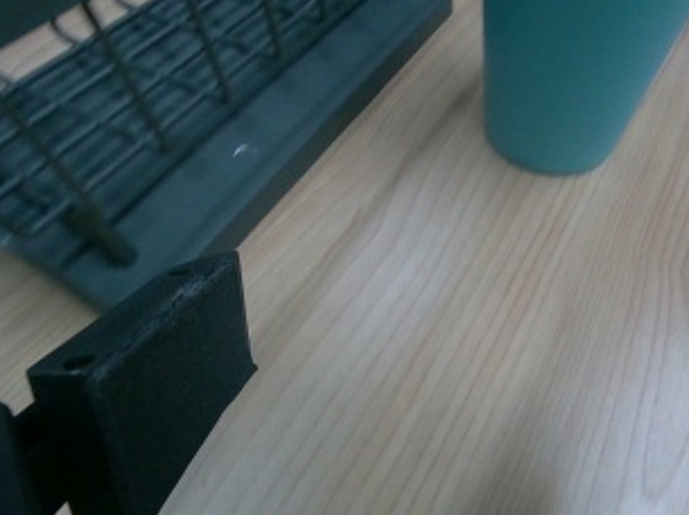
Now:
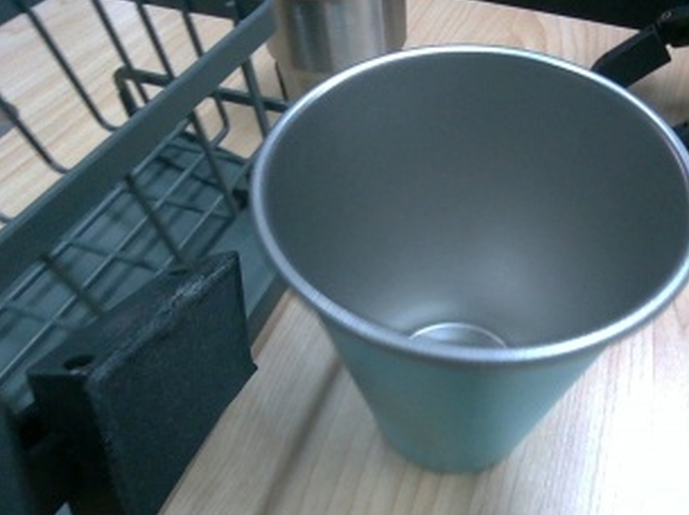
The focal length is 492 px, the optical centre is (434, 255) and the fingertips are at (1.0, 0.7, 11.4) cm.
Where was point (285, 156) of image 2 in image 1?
out of view
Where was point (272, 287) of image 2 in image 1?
[429, 19]
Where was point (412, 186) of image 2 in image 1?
out of view
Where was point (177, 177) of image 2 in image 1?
out of view
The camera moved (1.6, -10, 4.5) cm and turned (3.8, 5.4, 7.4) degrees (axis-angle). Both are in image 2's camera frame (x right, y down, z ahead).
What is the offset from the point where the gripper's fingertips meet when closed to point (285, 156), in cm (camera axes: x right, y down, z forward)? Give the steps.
Match in image 1: out of view, so can't triangulate
Depth by eye ≈ 10.7 cm
Right of the camera = (x - centre x) × depth / focal length = (285 - 434) × 10.7 / 492 = -3.2 cm
Down from the camera = (y - centre y) × depth / focal length = (156 - 255) × 10.7 / 492 = -2.2 cm
Offset = (right, down, depth) - fingertips = (-3.2, -2.2, 10.7) - (1.0, 0.7, 11.4) = (-4.2, -2.9, -0.7) cm
Between the fingers? no
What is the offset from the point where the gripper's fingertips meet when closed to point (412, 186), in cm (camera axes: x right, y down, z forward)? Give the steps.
Match in image 1: out of view, so can't triangulate
Depth by eye ≈ 14.5 cm
Right of the camera = (x - centre x) × depth / focal length = (412 - 434) × 14.5 / 492 = -0.6 cm
Down from the camera = (y - centre y) × depth / focal length = (186 - 255) × 14.5 / 492 = -2.0 cm
Offset = (right, down, depth) - fingertips = (-0.6, -2.0, 14.5) - (1.0, 0.7, 11.4) = (-1.6, -2.7, 3.1) cm
Between the fingers? no
